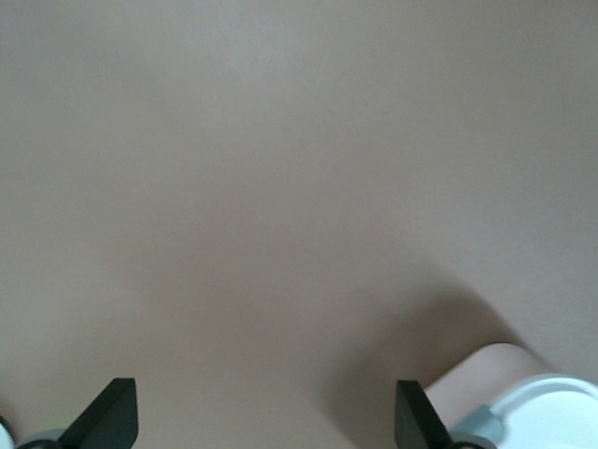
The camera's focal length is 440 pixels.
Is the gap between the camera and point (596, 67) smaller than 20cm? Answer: no
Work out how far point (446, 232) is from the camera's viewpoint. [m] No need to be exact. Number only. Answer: 0.53
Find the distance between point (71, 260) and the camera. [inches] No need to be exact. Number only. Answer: 22
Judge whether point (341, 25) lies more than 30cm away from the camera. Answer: yes
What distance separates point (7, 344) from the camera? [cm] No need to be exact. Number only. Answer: 58
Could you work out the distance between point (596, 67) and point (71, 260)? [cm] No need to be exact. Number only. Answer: 67
